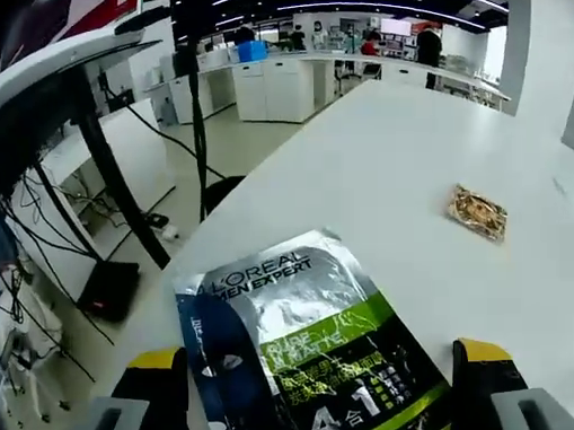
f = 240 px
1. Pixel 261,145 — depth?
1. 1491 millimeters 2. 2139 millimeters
2
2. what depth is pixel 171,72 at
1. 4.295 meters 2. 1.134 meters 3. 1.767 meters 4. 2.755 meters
4
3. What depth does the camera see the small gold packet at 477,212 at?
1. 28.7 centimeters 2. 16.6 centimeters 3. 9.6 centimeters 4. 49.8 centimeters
2
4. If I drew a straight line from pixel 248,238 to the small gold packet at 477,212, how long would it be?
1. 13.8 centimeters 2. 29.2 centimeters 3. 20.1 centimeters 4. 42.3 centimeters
3
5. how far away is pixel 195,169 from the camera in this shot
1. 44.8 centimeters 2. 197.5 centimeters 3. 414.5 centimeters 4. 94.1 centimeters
2
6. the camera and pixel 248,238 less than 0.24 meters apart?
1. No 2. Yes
2
